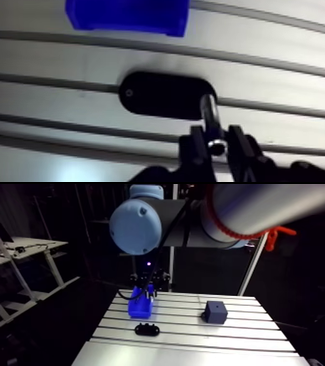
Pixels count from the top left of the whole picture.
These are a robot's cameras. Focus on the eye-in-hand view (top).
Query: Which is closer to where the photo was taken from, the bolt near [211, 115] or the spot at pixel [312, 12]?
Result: the bolt near [211, 115]
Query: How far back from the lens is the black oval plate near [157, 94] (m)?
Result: around 0.331 m
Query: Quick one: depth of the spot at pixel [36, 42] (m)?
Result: around 0.333 m
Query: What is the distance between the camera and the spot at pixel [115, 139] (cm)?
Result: around 36.2 cm
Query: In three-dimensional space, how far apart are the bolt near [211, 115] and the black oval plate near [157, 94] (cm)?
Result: around 14.6 cm
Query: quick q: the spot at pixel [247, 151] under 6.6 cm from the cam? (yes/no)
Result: no
